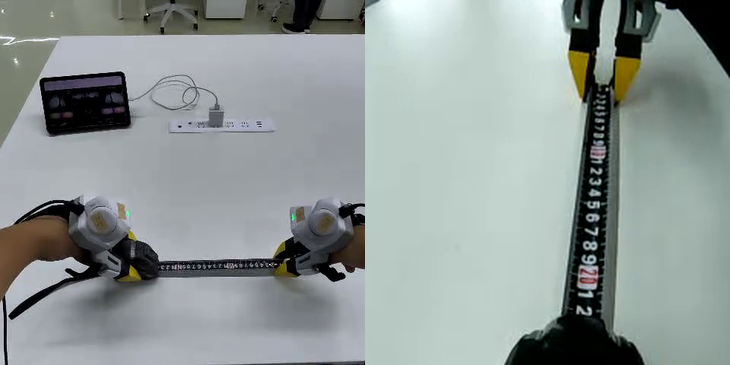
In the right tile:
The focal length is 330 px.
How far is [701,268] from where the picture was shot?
0.577 feet

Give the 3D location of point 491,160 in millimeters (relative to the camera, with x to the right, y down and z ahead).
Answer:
(-44, -18, 258)

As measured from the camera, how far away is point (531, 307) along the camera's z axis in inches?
6.63

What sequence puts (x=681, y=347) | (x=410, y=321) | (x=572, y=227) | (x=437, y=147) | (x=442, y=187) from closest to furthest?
1. (x=681, y=347)
2. (x=410, y=321)
3. (x=572, y=227)
4. (x=442, y=187)
5. (x=437, y=147)

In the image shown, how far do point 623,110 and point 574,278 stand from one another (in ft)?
0.592

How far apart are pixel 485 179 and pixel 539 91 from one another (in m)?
0.134

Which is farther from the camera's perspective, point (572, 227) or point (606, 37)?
point (606, 37)

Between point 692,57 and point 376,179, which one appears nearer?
point 376,179

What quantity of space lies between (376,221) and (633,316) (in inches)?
7.66

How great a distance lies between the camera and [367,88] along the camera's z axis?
411mm

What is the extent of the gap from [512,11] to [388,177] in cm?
48.1

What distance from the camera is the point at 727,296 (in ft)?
0.528

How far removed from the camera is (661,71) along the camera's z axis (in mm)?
361

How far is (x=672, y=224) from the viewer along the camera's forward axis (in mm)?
201

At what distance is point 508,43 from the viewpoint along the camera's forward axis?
0.447m

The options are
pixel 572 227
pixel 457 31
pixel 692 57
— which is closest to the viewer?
pixel 572 227

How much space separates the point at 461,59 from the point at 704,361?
442 millimetres

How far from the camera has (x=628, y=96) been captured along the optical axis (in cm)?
31.7

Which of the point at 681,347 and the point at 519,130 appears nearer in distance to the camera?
the point at 681,347

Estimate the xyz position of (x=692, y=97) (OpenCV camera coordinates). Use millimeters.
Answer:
(150, -97, 316)

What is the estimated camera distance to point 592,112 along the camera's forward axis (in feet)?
0.934

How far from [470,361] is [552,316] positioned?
0.051 meters

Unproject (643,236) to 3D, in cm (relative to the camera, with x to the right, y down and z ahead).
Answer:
(6.0, 3.3, 19.5)
